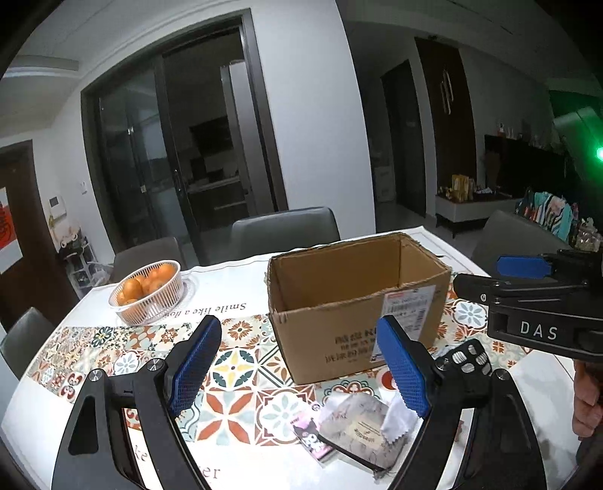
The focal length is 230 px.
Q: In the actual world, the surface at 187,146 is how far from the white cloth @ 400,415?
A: about 370.5 centimetres
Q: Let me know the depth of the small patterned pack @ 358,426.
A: about 20.2 centimetres
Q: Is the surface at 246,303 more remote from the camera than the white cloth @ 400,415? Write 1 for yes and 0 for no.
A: 1
